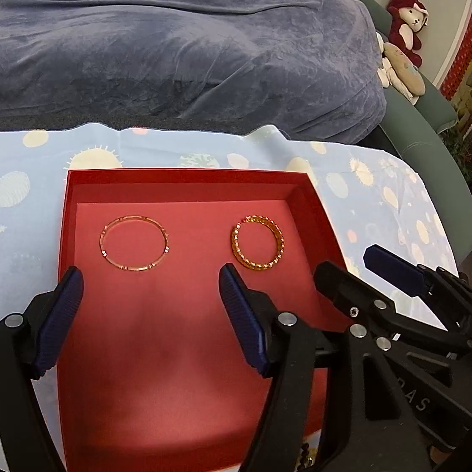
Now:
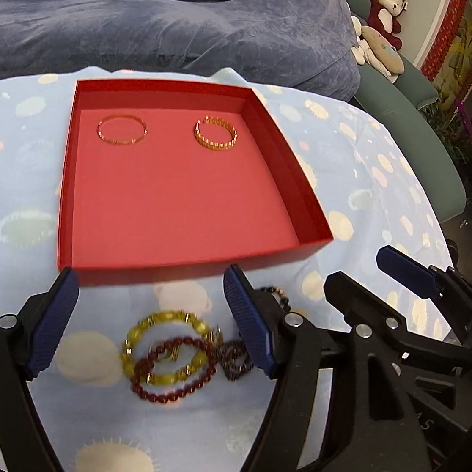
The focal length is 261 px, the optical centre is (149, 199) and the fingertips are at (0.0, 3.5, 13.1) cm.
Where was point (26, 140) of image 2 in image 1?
[6, 252]
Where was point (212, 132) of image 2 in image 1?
[253, 241]
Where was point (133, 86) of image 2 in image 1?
[147, 177]
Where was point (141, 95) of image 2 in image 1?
[159, 187]
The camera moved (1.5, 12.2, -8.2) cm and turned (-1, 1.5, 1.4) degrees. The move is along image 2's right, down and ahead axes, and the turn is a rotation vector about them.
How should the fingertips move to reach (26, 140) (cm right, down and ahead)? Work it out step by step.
Match in image 1: (6, 252)
Lens distortion: too large to triangulate
Estimated depth ≈ 29.2 cm
Right of the camera ≈ -15.2 cm
Down from the camera ≈ -7.4 cm
Offset = (right, down, depth) - fingertips = (-15.2, -7.4, 29.2) - (0.0, 3.5, 13.1) = (-15.2, -10.9, 16.1) cm
Would closing now pinch that exact spot? no
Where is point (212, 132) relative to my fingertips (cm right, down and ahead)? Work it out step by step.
Match in image 1: (253, 241)
Lens distortion: small
Without the rotation = (253, 241) rotated by (1, -1.5, -1.4) degrees = (246, 234)
Parallax in y = 234 - 132 = 102 px
Pixels from centre = 234 - 199 = 35 px
Depth = (focal length × move down - pixels from centre × move ahead) / parallax = (261 × 12.2 - 35 × (-8.2)) / 102 = (3184.2 - (-287)) / 102 = 3471.2 / 102 = 34.0 cm
Right of the camera ≈ 8.5 cm
Down from the camera ≈ -9.2 cm
Offset = (right, down, depth) - fingertips = (8.5, -9.2, 34.0) - (0.0, 3.5, 13.1) = (8.5, -12.7, 20.9) cm
Would closing now pinch that exact spot? no
